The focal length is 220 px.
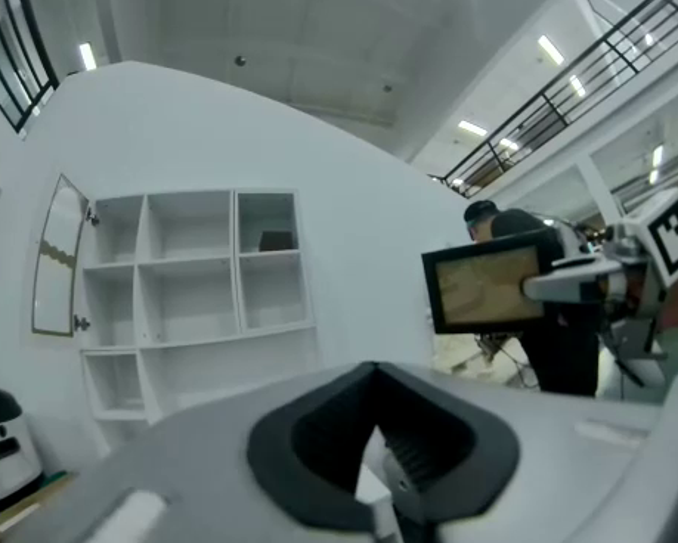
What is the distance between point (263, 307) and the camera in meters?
1.18

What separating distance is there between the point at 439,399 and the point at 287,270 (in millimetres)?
1258

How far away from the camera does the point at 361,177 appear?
1.70m

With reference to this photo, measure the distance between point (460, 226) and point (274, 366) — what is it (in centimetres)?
201.0

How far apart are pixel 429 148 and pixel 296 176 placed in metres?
4.49

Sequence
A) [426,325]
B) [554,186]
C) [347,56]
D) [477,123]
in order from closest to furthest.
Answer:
1. [426,325]
2. [554,186]
3. [347,56]
4. [477,123]

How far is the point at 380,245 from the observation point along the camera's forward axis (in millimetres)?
1566

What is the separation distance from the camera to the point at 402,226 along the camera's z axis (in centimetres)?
170.0

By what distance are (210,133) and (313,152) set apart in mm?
783

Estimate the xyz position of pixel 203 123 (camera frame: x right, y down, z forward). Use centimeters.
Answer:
(-103.2, -106.6, 133.8)

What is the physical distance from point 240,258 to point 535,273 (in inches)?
40.56

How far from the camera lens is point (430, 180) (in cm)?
206.4

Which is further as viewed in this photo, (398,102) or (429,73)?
(398,102)

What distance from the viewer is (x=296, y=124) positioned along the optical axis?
5.391ft

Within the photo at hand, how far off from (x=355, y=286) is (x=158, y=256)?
1.13 meters

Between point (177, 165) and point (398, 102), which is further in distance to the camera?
point (398, 102)

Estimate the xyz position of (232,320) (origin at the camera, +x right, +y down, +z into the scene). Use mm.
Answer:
(-555, 261, 1120)

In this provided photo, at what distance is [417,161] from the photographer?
16.110ft

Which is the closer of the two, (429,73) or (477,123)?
(429,73)

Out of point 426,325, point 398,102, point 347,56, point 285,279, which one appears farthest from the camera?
point 398,102

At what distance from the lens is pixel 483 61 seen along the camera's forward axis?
231.1 centimetres

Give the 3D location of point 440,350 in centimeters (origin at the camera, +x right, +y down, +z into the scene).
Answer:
(71.4, 57.6, 145.5)

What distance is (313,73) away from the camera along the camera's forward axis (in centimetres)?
350.2
